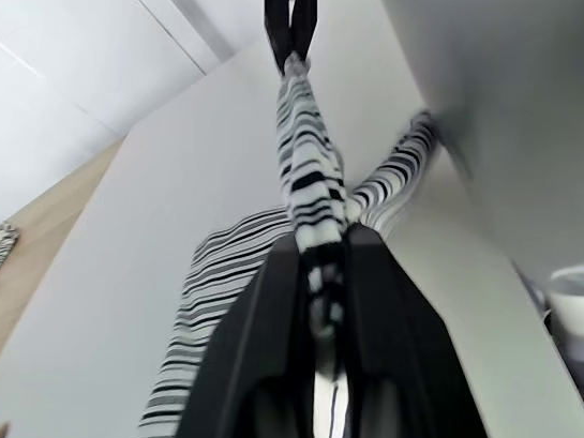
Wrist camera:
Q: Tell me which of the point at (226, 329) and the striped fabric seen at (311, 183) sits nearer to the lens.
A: The point at (226, 329) is the nearer one.
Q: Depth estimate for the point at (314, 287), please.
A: Around 7.1 centimetres.
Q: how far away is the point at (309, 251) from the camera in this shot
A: Looks like 7.4 centimetres.
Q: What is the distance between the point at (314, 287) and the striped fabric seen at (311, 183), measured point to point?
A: The distance is about 2.7 centimetres.
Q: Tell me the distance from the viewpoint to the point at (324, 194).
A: Roughly 8.1 centimetres from the viewpoint.
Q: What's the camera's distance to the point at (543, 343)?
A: 16.1 centimetres or so.
